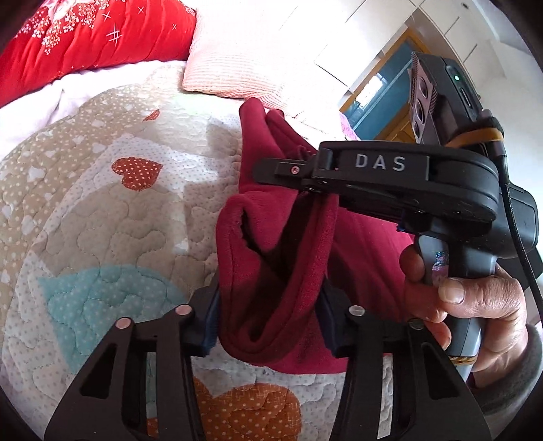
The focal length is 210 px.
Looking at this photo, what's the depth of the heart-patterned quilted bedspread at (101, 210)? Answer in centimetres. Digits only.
10.7
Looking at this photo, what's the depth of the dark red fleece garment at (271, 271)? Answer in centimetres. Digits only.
11.0
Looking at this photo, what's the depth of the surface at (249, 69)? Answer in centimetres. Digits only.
27.4
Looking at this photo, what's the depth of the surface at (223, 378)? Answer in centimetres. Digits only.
8.7
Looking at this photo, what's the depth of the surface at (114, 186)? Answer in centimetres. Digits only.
12.2
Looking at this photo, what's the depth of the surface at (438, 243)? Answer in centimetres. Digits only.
8.6
